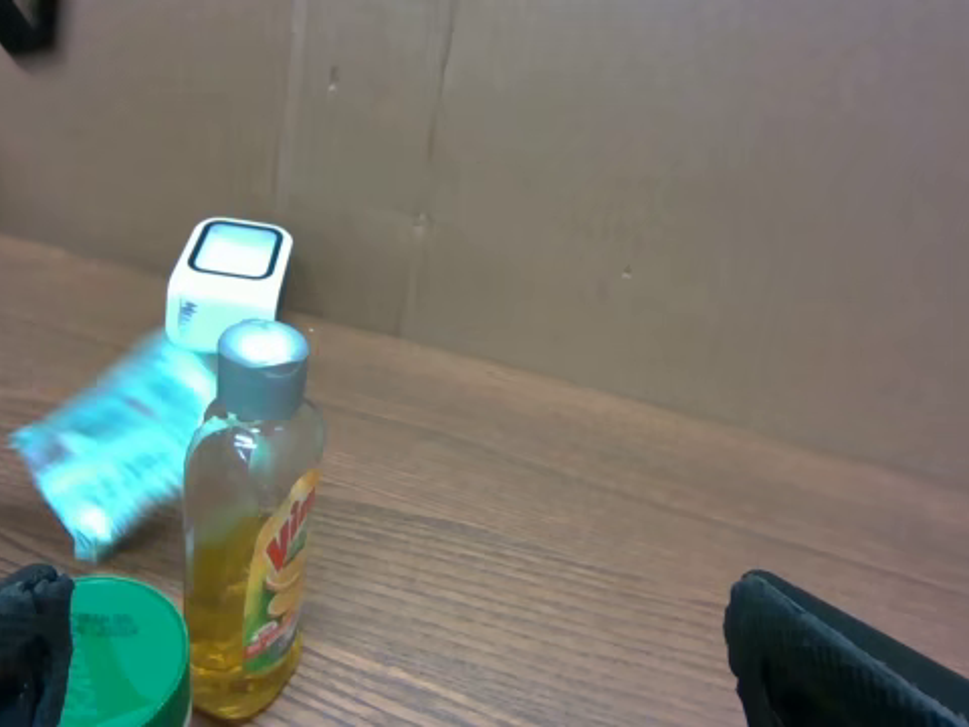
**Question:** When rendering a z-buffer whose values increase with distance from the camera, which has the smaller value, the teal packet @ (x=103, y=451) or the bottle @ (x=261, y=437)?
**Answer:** the bottle

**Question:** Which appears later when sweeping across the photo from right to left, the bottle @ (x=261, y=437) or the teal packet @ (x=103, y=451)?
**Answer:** the teal packet

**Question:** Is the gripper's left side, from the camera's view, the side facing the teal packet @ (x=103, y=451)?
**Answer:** yes

